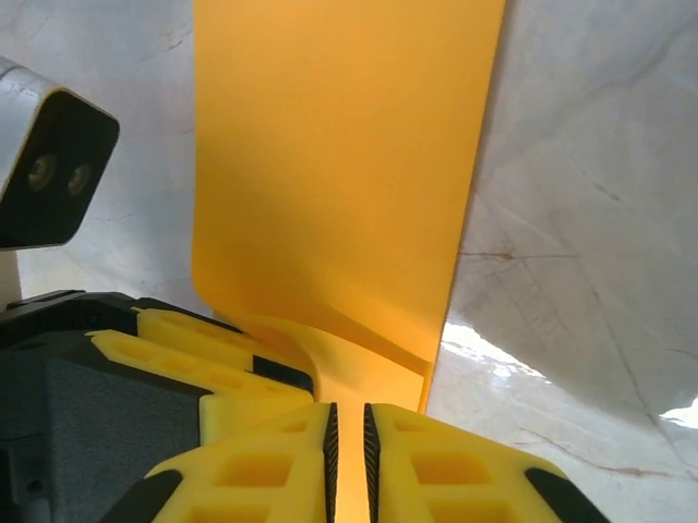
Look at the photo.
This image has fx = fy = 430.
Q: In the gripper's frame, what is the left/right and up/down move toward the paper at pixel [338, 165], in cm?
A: Left by 0.3 cm, then up by 4.5 cm.
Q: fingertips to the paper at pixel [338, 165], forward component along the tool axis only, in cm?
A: Roughly 4.8 cm.
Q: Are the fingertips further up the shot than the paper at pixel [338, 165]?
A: No.
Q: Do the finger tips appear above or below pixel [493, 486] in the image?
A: Above.
